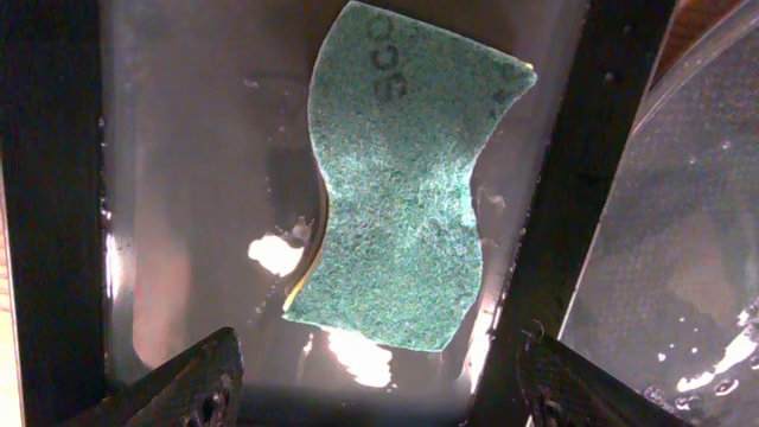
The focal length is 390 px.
How far is the sponge at pixel <396, 178> in front of your fingers, counting only the gripper's forward direction in millimeters? Tell me briefly. Answer: The sponge at pixel <396, 178> is 60 mm ahead.
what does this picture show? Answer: a green scouring sponge with curved sides lies in a dark, wet tray, with part of a round, clear-looking item to the right and the black gripper tips at the bottom.
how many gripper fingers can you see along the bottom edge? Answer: two of them
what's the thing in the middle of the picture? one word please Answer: sponge
